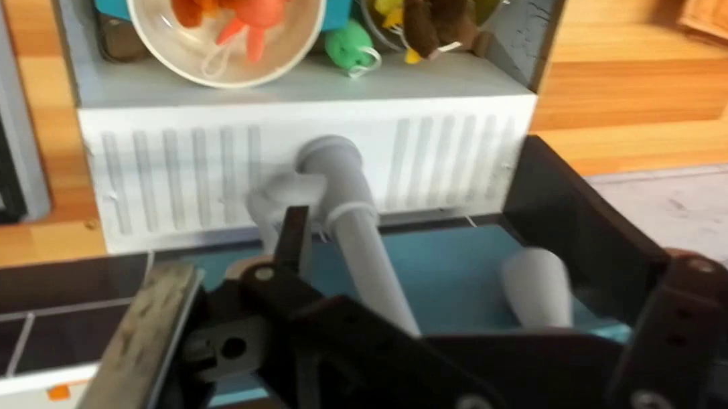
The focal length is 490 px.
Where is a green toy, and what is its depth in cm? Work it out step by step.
Location: (349, 46)
Opposite edges: (334, 62), (370, 39)
Span in the image = sqrt((370 - 334)^2 + (62 - 39)^2) = 43 px
True span: about 3.2 cm
Depth = focal length * true span / span in the image = 490 * 3.2 / 43 = 36.5 cm
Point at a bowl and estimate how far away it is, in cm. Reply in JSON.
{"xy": [179, 45], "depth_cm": 33.9}
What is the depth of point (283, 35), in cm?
35.9
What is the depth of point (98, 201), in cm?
33.5
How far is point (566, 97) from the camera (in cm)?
38.9
